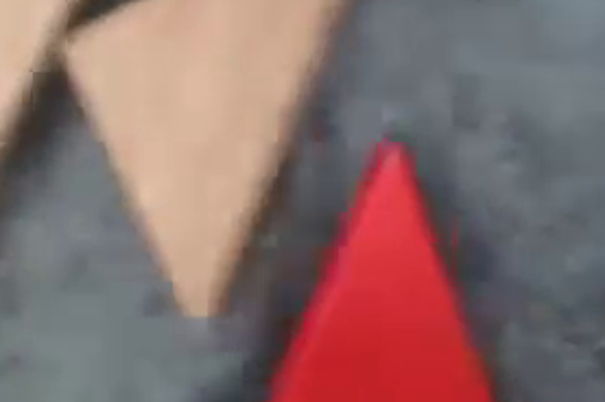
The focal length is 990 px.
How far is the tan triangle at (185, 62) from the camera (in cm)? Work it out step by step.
Real size ≈ 2.2 cm
Endpoints: (90, 22), (299, 110)
Apparent size = √((299 - 90)² + (110 - 22)²) = 227 px
Distance from the camera = focal length · real size / apparent size = 990 · 2.2 / 227 = 9.6 cm
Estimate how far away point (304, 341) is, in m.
0.105
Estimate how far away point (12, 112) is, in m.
0.098
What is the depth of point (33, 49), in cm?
9.6
